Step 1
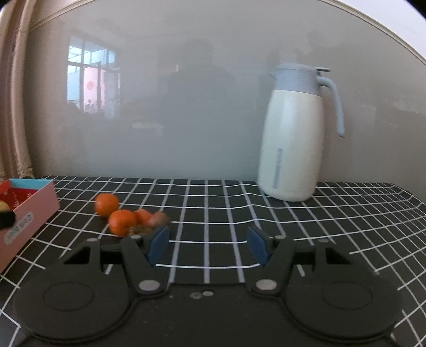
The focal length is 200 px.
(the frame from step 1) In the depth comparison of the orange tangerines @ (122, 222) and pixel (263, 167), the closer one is the orange tangerines @ (122, 222).
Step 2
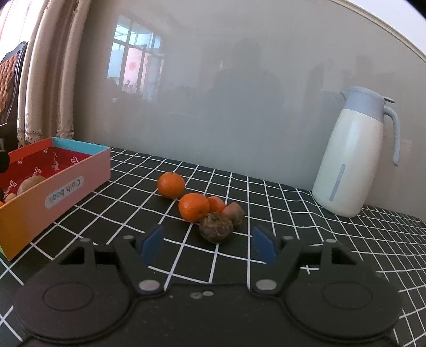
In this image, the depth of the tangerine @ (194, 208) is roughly 23.8 cm.
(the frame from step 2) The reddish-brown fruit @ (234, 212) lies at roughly 24.9 cm from the camera.
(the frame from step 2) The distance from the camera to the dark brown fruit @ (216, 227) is 21.8 cm.
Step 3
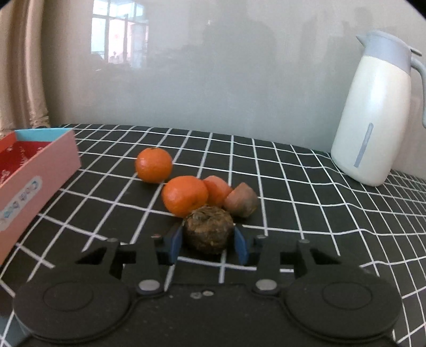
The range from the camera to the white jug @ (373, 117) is 21.0 cm.
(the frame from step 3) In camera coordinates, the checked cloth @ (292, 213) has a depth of 19.9 cm.
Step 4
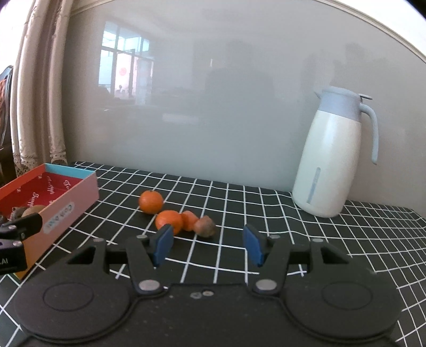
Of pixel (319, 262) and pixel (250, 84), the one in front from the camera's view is pixel (319, 262).
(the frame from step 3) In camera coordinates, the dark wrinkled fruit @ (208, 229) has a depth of 12.3 cm.
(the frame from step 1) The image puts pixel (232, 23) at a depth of 34.1 cm.
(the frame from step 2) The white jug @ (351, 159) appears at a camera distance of 30.0 cm.
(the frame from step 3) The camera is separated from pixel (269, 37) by 26.7 cm.
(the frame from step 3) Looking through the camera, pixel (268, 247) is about 8.1 cm away.
